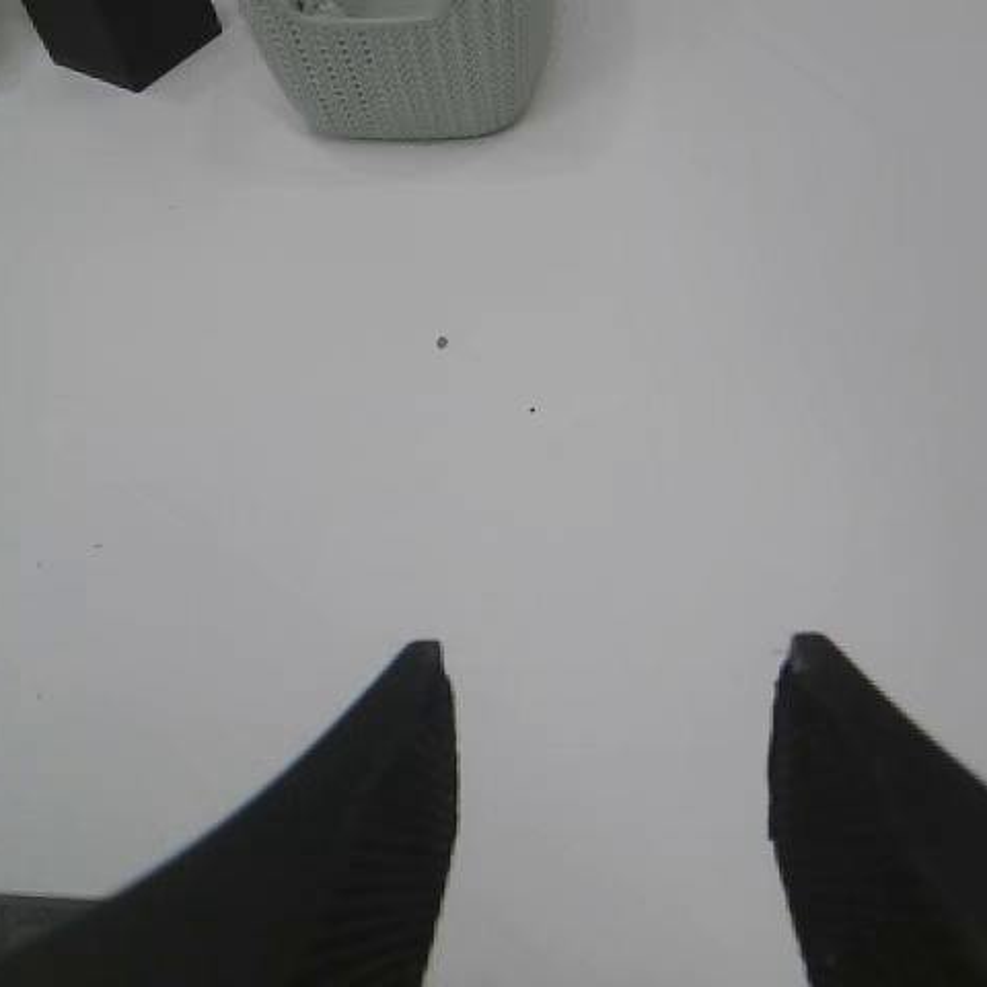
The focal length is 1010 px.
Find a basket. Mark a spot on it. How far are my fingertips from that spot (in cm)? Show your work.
Where the fingertips would meet: at (607, 666), depth ≈ 12.1 cm
Basket: at (432, 70), depth ≈ 48.9 cm
Ahead = object depth − fingertip depth = 48.9 − 12.1 = 36.8 cm
Right of the fingertips ≈ -8.8 cm
Down from the fingertips ≈ -21.0 cm
Total distance = √(ahead² + right² + down²) = √(36.8² + (-8.8)² + (-21.0)²) = 43.3 cm
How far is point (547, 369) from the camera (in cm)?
43.4
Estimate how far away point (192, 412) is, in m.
0.428
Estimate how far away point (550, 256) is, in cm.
47.6
